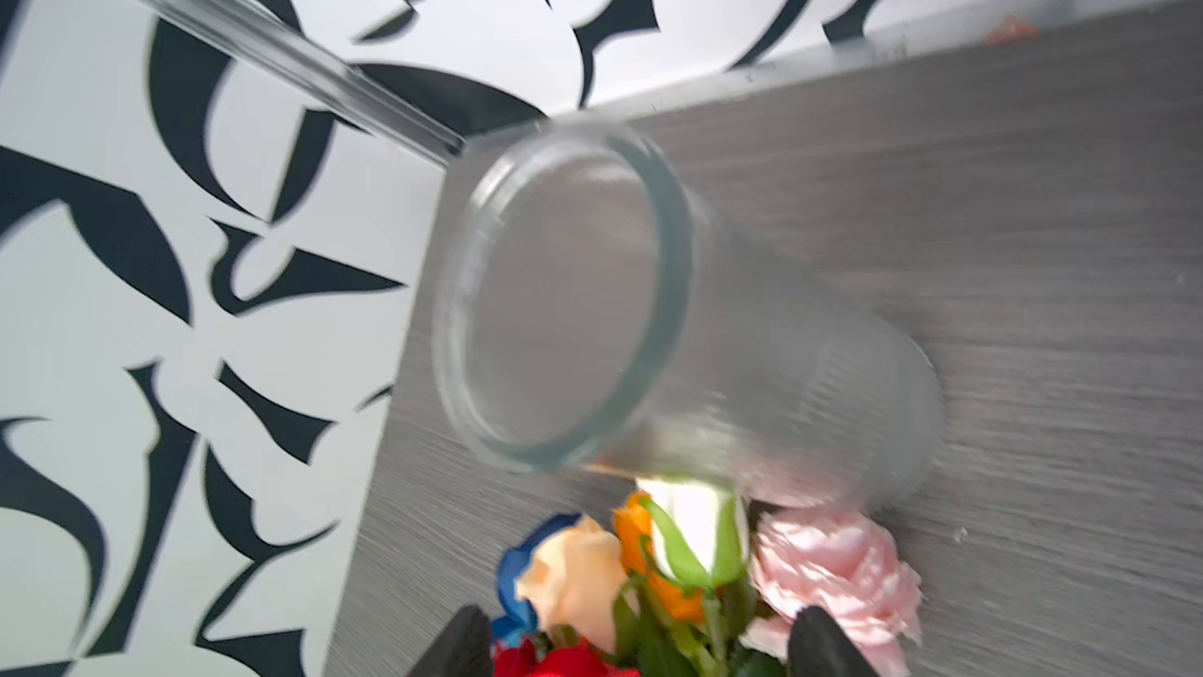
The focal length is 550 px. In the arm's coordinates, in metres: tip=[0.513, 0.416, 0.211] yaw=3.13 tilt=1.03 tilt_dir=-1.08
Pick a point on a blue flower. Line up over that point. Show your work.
Blue flower: at (512, 604)
Spot straight below the gripper: (884, 588)
Error right in the picture ≈ -0.161 m
Error up in the picture ≈ -0.008 m
Picture right, in the arm's axes = (cos(yaw), sin(yaw)) = (cos(3.13), sin(3.13)) = (-1.000, 0.012)
Picture up, in the arm's axes = (-sin(yaw), cos(yaw)) = (-0.012, -1.000)
Move = error right × picture right + error up × picture up = -0.161 × (-1.000, 0.012) + (-0.008) × (-0.012, -1.000) = (0.161, 0.006) m
New position = tip + move = (0.513, 0.416) + (0.161, 0.006) = (0.674, 0.422) m
Distance to move = √(0.161² + 0.006²) = 0.161 m
Already lined up (within 0.02 m)? 0.161 ≥ 0.02, so no
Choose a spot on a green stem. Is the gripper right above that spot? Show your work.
Green stem: at (712, 600)
Spot straight below the gripper: (884, 588)
Error right in the picture ≈ -0.062 m
Error up in the picture ≈ -0.005 m
Picture right, in the arm's axes = (cos(yaw), sin(yaw)) = (cos(3.13), sin(3.13)) = (-1.000, 0.012)
Picture up, in the arm's axes = (-sin(yaw), cos(yaw)) = (-0.012, -1.000)
Move = error right × picture right + error up × picture up = -0.062 × (-1.000, 0.012) + (-0.005) × (-0.012, -1.000) = (0.062, 0.004) m
New position = tip + move = (0.513, 0.416) + (0.062, 0.004) = (0.575, 0.420) m
Distance to move = √(0.062² + 0.004²) = 0.062 m
Lined up (within 0.02 m)? 0.062 ≥ 0.02, so no
